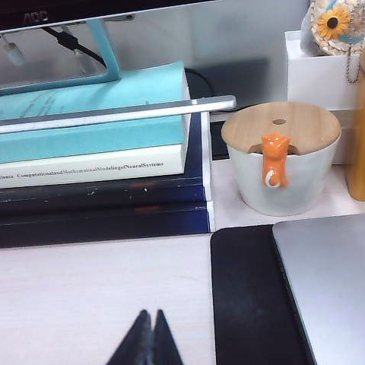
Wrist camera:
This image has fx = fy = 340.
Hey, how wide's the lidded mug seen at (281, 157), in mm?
Around 88 millimetres across.
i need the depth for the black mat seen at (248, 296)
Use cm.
The depth is 26 centimetres.
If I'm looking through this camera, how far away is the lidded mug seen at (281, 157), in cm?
27 centimetres or so.
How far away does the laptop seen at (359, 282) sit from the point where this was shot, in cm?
Roughly 24 centimetres.
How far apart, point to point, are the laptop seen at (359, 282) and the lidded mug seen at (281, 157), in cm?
Estimated: 10 centimetres.
